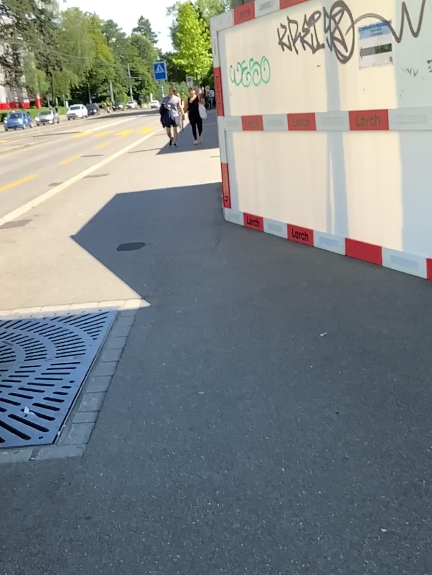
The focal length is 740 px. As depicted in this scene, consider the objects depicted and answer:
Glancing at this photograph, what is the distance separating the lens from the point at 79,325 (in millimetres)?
4790

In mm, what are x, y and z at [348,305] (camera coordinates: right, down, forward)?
(808, 107, 4530)

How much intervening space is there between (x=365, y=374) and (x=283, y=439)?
73 centimetres

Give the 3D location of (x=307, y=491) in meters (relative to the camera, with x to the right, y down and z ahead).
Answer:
(0.31, 0.70, 2.56)

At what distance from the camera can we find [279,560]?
7.29ft

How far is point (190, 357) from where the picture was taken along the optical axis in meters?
3.95

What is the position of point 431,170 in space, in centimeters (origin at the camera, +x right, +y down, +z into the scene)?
(138, -75, 476)

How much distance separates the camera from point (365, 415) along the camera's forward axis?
10.1 ft

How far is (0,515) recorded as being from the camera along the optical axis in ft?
8.54

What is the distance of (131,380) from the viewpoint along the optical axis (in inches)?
146

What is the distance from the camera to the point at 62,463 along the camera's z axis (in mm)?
2925

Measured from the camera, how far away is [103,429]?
3.19 m

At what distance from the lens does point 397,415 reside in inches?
120
